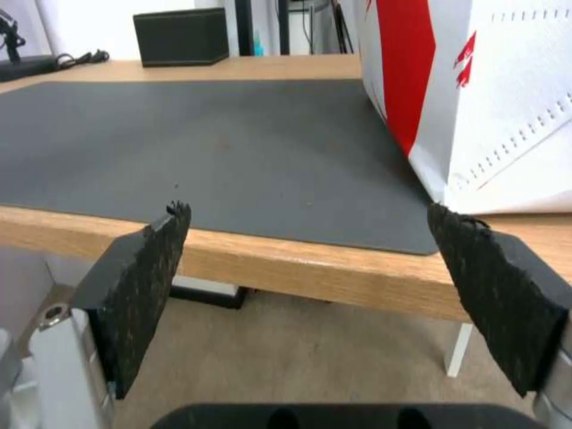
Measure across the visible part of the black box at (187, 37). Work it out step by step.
Physical span ≈ 22.8 cm
Edge pixels: (138, 42), (226, 34)
Apparent span = √((226 - 138)² + (42 - 34)²) = 88 px
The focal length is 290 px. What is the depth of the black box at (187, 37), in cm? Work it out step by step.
Distance = focal length × physical span / apparent span = 290 × 22.8 / 88 = 75.1 cm
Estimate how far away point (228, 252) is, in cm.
22.9
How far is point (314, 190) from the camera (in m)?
0.27
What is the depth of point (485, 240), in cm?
9.6
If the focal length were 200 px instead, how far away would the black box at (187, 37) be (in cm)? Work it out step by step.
Distance = focal length × physical span / apparent span = 200 × 22.8 / 88 = 51.8 cm
